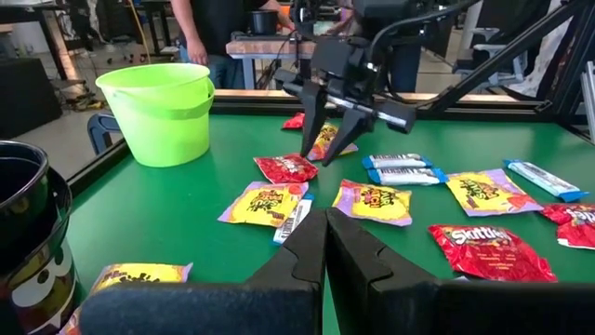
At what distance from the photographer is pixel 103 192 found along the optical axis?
0.369 meters

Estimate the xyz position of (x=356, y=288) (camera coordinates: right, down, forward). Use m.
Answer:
(0.013, 0.027, 0.068)

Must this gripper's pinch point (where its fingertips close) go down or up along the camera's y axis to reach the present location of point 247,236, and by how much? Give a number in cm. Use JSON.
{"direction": "down", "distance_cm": 4.7}

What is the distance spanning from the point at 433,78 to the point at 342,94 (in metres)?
3.717

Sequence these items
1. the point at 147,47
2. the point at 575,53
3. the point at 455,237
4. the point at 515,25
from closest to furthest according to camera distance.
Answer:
the point at 455,237, the point at 575,53, the point at 515,25, the point at 147,47

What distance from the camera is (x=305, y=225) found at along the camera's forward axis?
0.088m

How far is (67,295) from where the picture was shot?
8.53 inches

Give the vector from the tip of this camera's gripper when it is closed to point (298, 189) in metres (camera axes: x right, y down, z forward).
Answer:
(-0.011, 0.003, 0.241)

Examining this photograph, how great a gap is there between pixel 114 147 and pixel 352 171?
349mm

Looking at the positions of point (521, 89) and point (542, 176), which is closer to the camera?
point (542, 176)

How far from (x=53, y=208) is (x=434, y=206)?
34.5 centimetres

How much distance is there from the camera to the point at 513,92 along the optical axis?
2.652 meters

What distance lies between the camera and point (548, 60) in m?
2.722

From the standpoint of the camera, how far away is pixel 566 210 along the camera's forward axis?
0.303m

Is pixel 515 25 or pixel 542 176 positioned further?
pixel 515 25

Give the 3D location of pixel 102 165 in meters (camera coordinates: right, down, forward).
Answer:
(-0.267, -0.007, 0.406)

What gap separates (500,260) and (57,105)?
3900mm

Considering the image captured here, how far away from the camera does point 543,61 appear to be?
2718 mm

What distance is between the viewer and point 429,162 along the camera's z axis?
0.414 meters

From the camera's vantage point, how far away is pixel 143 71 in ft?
1.488

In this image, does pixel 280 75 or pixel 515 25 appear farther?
pixel 515 25

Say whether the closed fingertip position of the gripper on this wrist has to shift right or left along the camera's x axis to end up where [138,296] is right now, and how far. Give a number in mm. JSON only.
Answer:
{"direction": "left", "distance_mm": 29}

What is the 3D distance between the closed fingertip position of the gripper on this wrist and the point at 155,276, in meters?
0.199

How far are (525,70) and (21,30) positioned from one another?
5300 millimetres

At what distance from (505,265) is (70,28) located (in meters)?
5.395

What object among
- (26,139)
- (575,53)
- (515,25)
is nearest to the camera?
(575,53)

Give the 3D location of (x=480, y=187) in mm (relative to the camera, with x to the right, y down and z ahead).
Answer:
(211, 20, 350)
